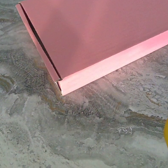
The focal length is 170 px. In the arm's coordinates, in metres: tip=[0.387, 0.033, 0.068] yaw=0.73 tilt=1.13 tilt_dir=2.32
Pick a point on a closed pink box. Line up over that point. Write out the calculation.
Closed pink box: pixel (108, 23)
Going straight down, the gripper lands at: (81, 150)
Offset right in the picture ≈ 0.031 m
Offset up in the picture ≈ 0.114 m
Picture right, in the arm's axes = (cos(yaw), sin(yaw)) = (cos(0.73), sin(0.73)) = (0.745, 0.667)
Picture up, in the arm's axes = (-sin(yaw), cos(yaw)) = (-0.667, 0.745)
Move = offset right × picture right + offset up × picture up = 0.031 × (0.745, 0.667) + 0.114 × (-0.667, 0.745) = (-0.053, 0.106) m
Goal = tip + move = (0.387, 0.033) + (-0.053, 0.106) = (0.334, 0.139) m
Length of the move = √((-0.053)² + 0.106²) = 0.119 m
Lined up to begin with (within 0.02 m)? 0.119 ≥ 0.02, so no
